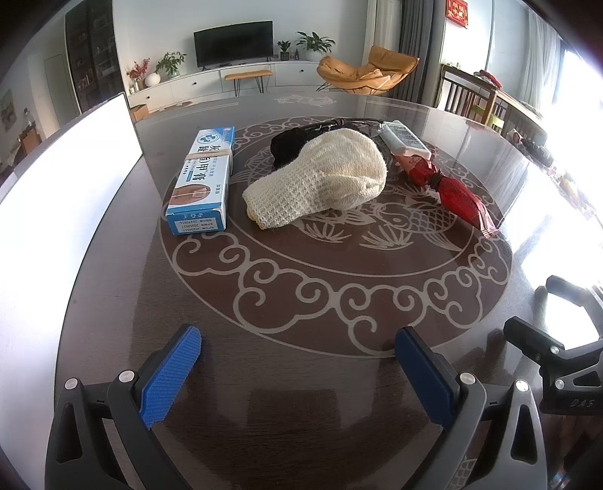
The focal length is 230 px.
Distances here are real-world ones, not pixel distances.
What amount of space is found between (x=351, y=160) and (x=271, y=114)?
0.818 ft

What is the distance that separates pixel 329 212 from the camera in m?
0.174

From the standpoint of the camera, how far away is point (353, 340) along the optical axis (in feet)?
0.384

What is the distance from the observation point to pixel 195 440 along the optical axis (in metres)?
0.084

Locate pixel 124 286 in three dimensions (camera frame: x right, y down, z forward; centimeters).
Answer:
(-12.5, 1.8, 13.7)

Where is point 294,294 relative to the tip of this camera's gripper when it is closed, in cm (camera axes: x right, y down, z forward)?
(0.0, -1.6, 0.3)

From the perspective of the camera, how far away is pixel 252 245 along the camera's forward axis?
6.14 inches

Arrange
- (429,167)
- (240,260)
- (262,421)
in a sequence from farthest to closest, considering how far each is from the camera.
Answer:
(429,167)
(240,260)
(262,421)

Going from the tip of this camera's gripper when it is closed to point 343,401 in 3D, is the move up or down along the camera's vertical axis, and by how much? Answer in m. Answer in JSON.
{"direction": "down", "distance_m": 0.034}

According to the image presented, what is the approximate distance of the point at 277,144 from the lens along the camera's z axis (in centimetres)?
20.1

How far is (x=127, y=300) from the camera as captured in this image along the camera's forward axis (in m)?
0.130

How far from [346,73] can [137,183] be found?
7.152 feet

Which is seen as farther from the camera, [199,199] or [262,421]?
[199,199]

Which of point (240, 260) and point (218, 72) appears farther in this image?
point (218, 72)

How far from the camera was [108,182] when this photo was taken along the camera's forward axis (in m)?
0.189

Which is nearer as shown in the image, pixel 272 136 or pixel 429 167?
pixel 429 167

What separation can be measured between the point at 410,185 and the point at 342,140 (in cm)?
9.3

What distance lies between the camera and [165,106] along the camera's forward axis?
211.1cm

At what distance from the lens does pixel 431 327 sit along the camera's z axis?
118mm

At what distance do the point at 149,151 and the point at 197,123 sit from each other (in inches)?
3.91

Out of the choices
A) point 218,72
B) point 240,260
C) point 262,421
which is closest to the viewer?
point 262,421

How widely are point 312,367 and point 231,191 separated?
15.5 centimetres

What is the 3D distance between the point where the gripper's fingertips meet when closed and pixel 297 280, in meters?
0.025

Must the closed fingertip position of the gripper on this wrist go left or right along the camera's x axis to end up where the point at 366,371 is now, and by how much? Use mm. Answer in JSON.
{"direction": "right", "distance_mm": 37}

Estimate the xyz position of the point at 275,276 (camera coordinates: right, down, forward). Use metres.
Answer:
(-0.012, 0.009, 0.141)

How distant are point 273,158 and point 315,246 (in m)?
0.125

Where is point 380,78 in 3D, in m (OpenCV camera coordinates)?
(0.678, -1.443, 1.322)
